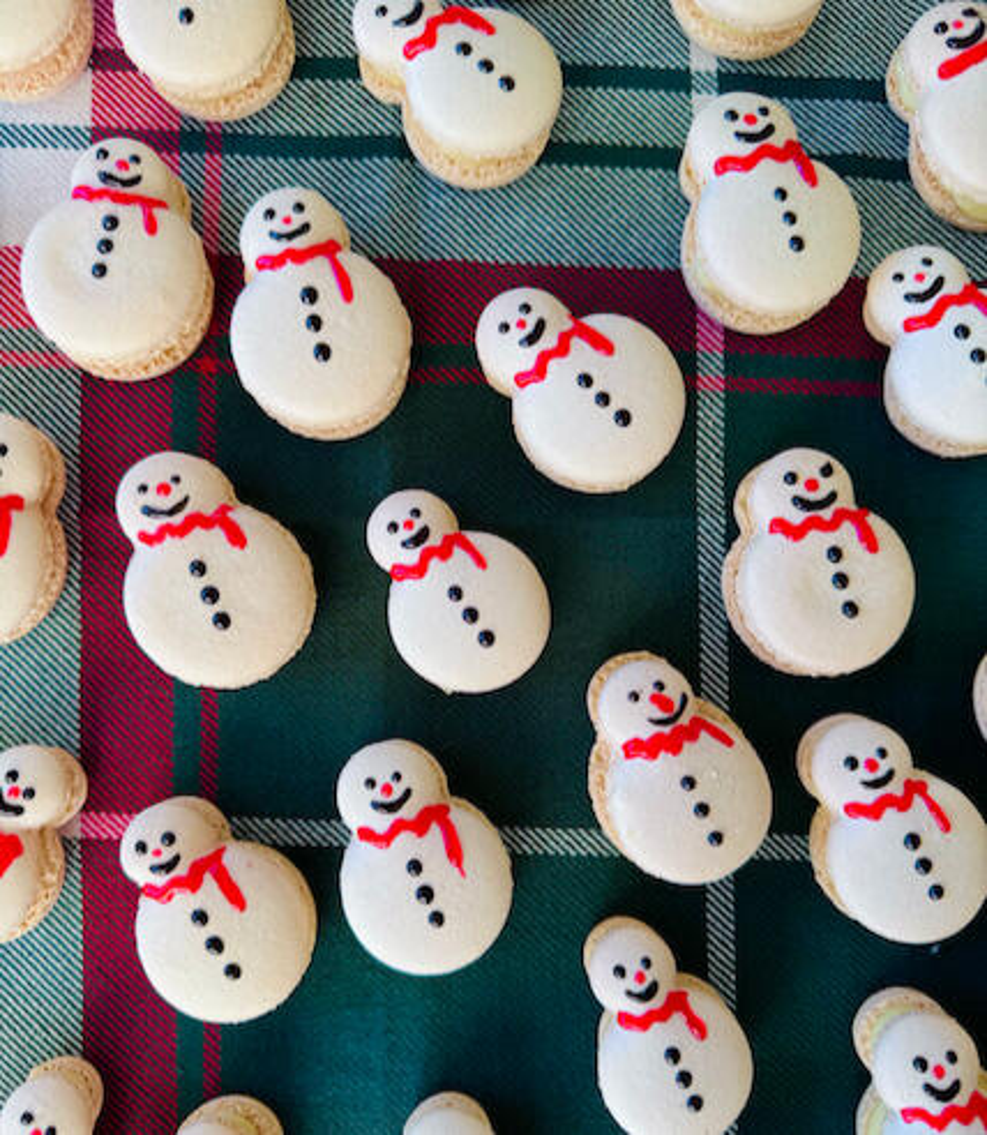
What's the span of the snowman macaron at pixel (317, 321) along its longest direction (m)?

It comes to about 0.060 m.

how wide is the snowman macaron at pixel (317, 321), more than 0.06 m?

No.

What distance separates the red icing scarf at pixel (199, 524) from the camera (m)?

Maybe 0.392 m.

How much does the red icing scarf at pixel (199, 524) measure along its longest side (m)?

Best guess, 0.024 m.

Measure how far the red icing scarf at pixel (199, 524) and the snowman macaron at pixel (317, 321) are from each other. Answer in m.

Best guess: 0.054 m.

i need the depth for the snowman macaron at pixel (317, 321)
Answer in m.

Close to 0.393 m.

